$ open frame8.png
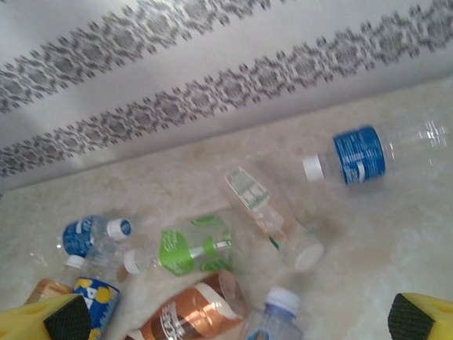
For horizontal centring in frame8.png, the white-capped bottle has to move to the left.
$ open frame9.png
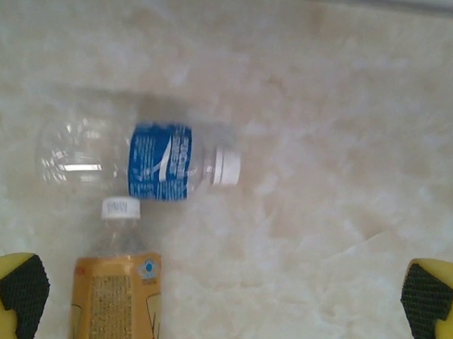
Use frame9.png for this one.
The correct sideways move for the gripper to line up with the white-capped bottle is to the left.
